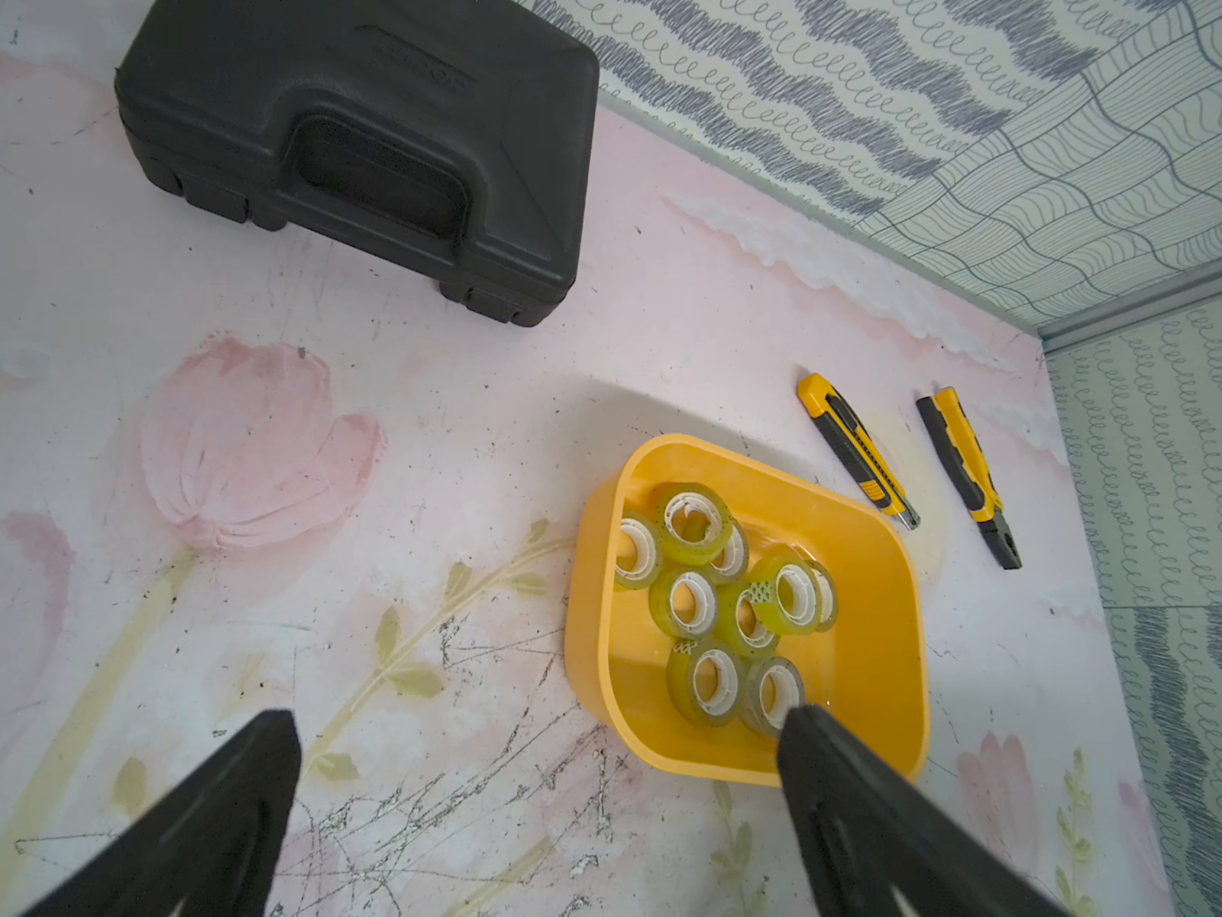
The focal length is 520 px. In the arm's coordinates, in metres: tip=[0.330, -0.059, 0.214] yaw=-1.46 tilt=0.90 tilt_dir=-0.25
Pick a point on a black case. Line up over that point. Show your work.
Black case: pixel (393, 125)
Going straight down, the gripper lands at: (389, 682)
Gap right in the image: about -0.033 m
Gap up in the image: about 0.256 m
Image right, in the arm's axes = (cos(yaw), sin(yaw)) = (cos(-1.46), sin(-1.46)) = (0.111, -0.994)
Image up, in the arm's axes = (-sin(yaw), cos(yaw)) = (0.994, 0.111)
Move = gap right * image right + gap up * image up = -0.033 * (0.111, -0.994) + 0.256 * (0.994, 0.111) = (0.251, 0.061) m
New position = tip + move = (0.330, -0.059) + (0.251, 0.061) = (0.581, 0.002) m
Distance to move = sqrt(0.251^2 + 0.061^2) = 0.258 m
Lined up before moving (within 0.02 m)? 0.258 >= 0.02, so no
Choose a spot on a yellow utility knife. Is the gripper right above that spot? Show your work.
Yellow utility knife: pixel (832, 412)
Going straight down, the gripper lands at: (389, 682)
Gap right in the image: about 0.342 m
Gap up in the image: about 0.187 m
Image right, in the arm's axes = (cos(yaw), sin(yaw)) = (cos(-1.46), sin(-1.46)) = (0.111, -0.994)
Image up, in the arm's axes = (-sin(yaw), cos(yaw)) = (0.994, 0.111)
Move = gap right * image right + gap up * image up = 0.342 * (0.111, -0.994) + 0.187 * (0.994, 0.111) = (0.224, -0.319) m
New position = tip + move = (0.330, -0.059) + (0.224, -0.319) = (0.554, -0.378) m
Distance to move = sqrt(0.224^2 + (-0.319)^2) = 0.390 m
Lined up (within 0.02 m)? 0.390 >= 0.02, so no
